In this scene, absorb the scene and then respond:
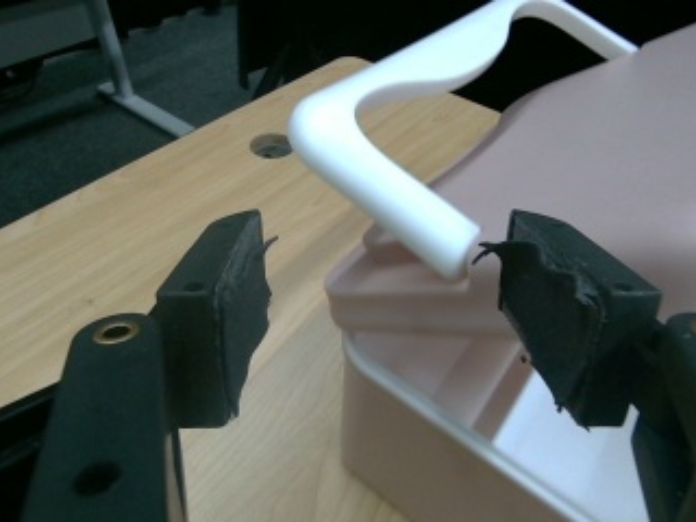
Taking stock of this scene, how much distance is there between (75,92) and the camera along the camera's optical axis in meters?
1.818

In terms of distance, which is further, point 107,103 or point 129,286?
point 107,103

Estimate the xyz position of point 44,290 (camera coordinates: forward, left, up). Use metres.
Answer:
(0.368, 0.237, -0.023)

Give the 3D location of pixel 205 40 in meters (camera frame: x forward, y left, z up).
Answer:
(2.190, 0.662, 1.026)

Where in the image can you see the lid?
[675, 164]

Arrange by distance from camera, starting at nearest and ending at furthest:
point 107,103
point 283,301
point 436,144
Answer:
point 283,301 → point 436,144 → point 107,103

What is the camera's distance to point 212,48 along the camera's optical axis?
7.007 ft

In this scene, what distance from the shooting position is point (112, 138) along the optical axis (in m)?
1.629

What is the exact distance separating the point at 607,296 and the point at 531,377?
157mm

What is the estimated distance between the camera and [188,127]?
1642 mm

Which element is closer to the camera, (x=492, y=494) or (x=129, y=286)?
(x=492, y=494)

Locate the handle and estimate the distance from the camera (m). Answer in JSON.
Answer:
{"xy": [370, 172], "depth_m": 0.135}

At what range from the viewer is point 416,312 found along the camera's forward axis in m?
0.151

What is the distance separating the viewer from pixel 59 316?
352 mm

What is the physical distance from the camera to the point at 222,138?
1.724 feet

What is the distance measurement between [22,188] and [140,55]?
91.6 centimetres

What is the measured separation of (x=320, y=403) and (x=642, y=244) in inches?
9.70

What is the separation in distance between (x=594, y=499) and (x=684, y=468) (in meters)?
0.144

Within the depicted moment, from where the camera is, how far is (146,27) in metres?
2.169

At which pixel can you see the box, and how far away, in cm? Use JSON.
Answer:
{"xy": [436, 433], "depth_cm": 18.4}
